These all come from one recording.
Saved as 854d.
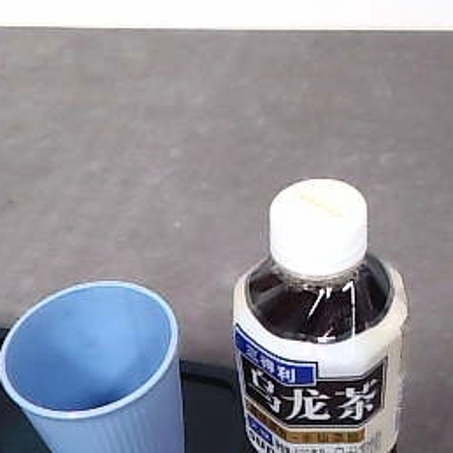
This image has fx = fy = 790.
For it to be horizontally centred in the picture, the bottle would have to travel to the left.
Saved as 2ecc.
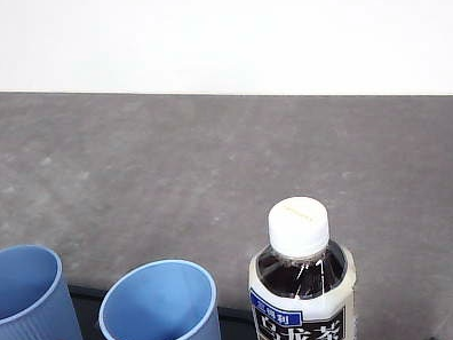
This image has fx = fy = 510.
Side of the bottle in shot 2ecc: right.
